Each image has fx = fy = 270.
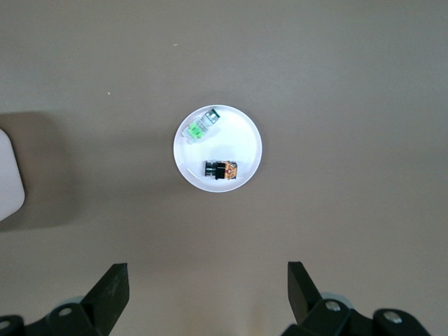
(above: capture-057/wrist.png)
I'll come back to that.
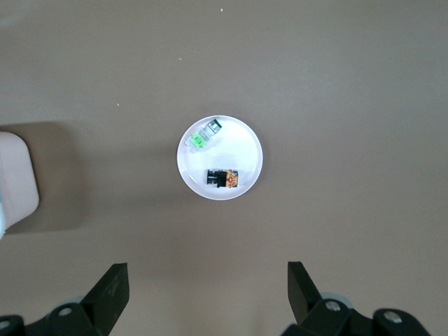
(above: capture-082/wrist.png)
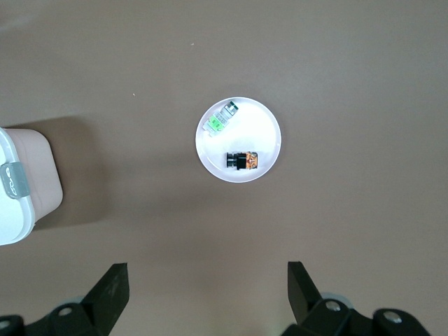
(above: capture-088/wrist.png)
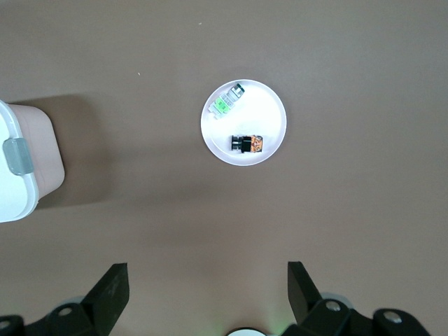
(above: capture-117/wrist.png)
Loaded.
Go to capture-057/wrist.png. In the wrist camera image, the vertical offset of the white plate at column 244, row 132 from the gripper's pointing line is 3.5 inches up.
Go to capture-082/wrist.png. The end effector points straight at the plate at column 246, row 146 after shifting 2.4 inches to the right and 2.3 inches up.
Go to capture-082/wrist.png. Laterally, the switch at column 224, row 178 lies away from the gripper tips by 0.5 inches to the right.
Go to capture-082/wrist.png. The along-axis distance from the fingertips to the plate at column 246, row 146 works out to 17.2 inches.
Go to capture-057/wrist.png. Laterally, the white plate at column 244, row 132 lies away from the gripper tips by 2.2 inches to the right.
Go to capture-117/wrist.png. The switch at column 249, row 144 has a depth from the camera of 23.2 inches.
